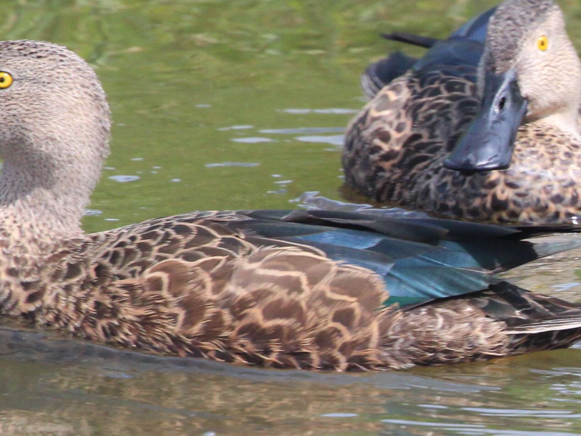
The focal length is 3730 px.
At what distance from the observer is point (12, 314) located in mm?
12581

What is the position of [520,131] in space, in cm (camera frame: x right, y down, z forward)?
(102, -38, 1649)

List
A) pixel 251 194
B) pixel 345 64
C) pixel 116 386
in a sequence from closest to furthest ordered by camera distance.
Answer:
pixel 116 386 < pixel 251 194 < pixel 345 64

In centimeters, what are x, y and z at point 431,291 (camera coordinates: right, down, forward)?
(45, 23, 1197)

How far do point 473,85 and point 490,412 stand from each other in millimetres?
6405

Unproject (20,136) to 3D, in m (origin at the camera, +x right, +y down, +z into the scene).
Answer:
(-0.94, -0.28, 13.04)

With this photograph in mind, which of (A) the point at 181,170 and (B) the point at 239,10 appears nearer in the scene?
(A) the point at 181,170

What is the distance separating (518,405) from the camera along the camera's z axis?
1126cm

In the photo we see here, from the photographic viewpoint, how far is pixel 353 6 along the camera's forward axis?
21.8 metres

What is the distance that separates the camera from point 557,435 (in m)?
10.6

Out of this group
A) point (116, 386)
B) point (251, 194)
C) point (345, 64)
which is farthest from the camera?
point (345, 64)

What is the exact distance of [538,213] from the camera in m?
15.9

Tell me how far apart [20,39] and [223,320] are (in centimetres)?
458

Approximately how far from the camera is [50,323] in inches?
488

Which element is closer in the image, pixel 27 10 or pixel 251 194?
pixel 251 194

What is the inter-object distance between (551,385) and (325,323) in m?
0.75

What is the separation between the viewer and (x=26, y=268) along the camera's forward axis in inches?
499

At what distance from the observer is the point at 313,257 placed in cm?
1202

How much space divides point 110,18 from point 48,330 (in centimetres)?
860

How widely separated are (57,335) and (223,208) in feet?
10.6

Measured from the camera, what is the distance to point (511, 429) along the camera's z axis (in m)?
10.7

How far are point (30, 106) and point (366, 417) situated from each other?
2.53m

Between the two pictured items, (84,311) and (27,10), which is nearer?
(84,311)
